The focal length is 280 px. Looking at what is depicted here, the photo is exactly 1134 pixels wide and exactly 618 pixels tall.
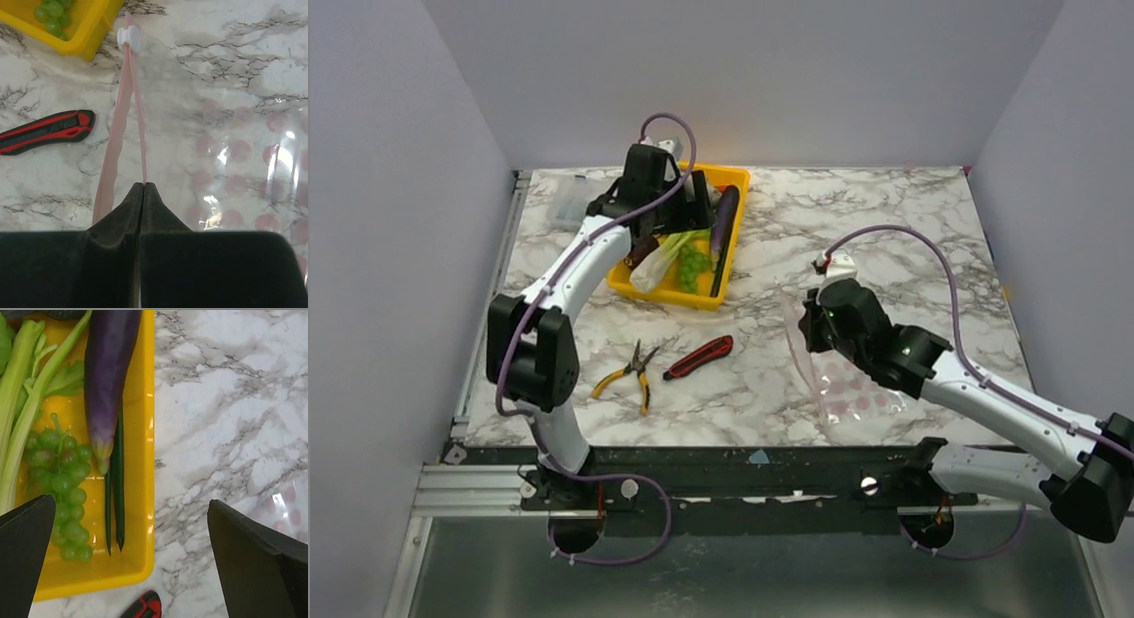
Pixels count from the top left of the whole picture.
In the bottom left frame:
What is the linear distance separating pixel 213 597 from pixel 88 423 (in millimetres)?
296

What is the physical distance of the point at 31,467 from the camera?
0.269 metres

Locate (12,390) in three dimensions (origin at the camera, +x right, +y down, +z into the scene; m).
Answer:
(-0.125, -0.065, 0.242)

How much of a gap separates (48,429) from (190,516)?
0.209 m

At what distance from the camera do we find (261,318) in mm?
419

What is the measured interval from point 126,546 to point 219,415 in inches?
8.39

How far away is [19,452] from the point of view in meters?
0.242

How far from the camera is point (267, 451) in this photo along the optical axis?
430mm

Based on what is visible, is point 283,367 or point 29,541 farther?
point 283,367

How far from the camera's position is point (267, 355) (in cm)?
42.7

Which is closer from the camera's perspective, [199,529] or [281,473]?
[199,529]

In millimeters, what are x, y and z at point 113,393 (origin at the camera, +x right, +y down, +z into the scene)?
(-39, -69, 274)

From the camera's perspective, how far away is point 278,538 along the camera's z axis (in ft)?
0.306

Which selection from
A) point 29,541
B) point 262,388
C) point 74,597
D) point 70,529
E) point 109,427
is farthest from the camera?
point 262,388

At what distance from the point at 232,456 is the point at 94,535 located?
8.61 inches

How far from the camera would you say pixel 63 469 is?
26.4cm

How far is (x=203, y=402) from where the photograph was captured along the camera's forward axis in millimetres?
379
